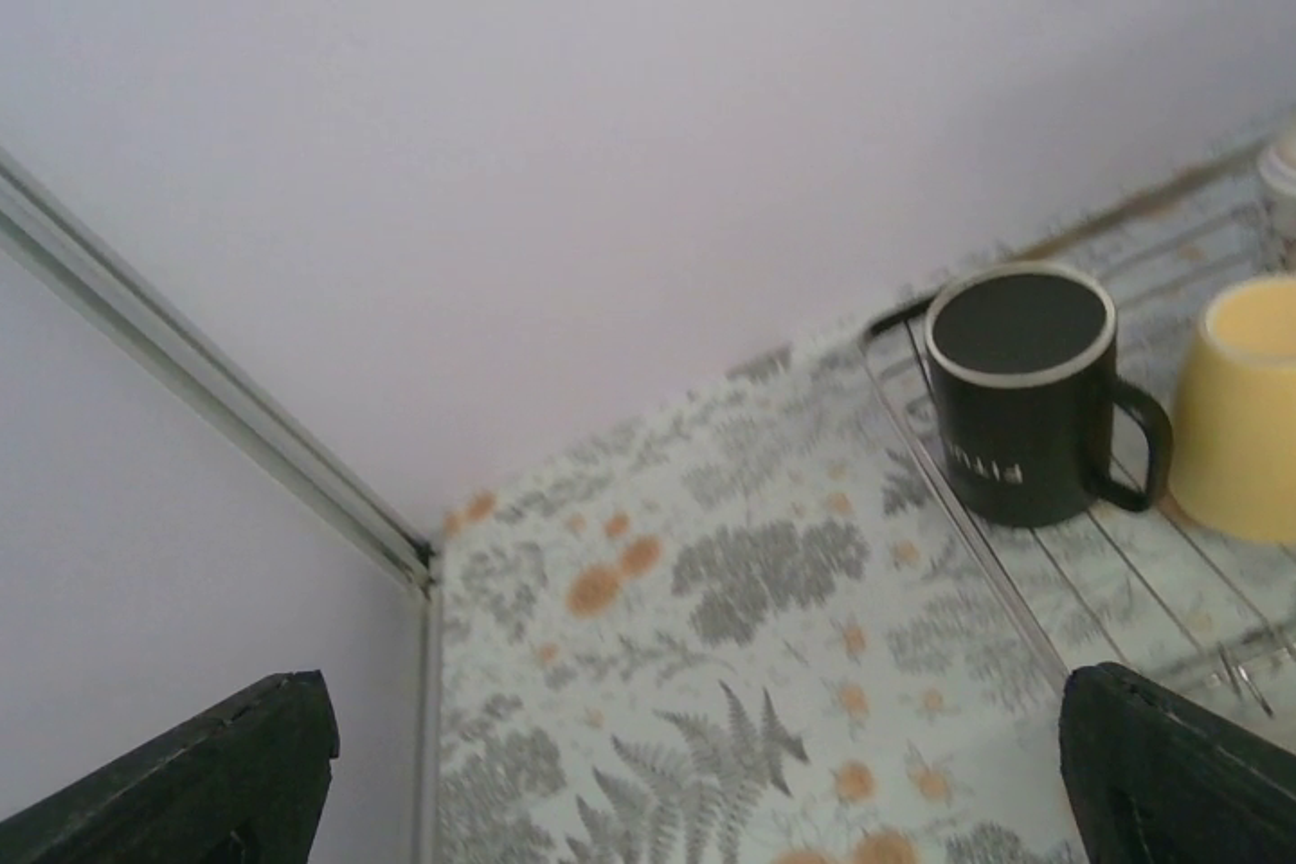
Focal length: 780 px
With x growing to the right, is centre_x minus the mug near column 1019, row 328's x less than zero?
Yes.
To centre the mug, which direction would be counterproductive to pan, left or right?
Left.
